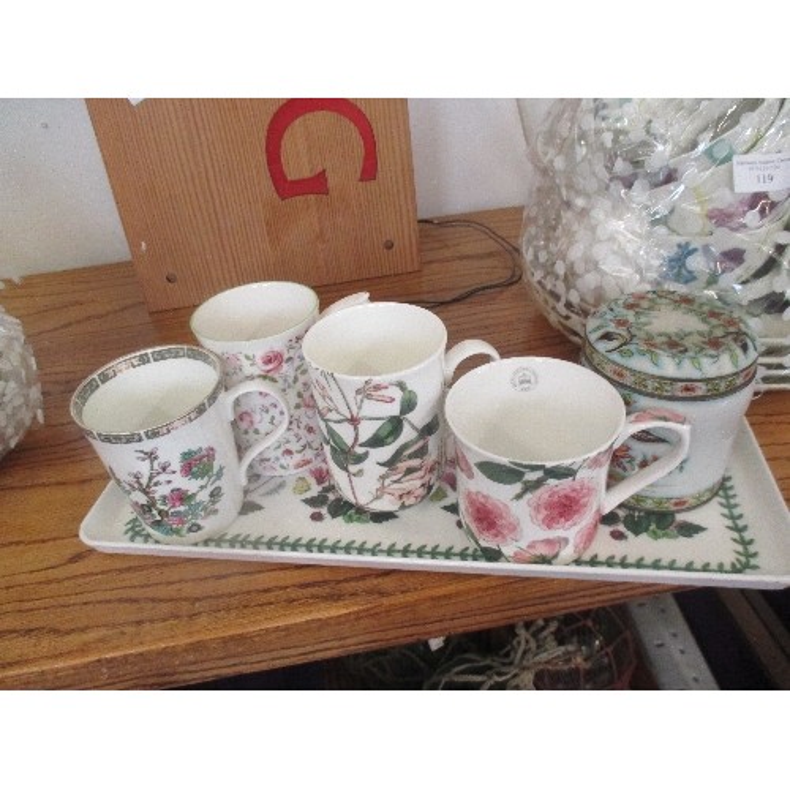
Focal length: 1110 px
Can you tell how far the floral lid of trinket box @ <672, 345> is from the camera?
Estimated at 59.0 cm.
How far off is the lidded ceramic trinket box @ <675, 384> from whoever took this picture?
Roughly 57.3 cm.
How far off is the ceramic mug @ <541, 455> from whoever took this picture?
Maybe 62.4 cm.
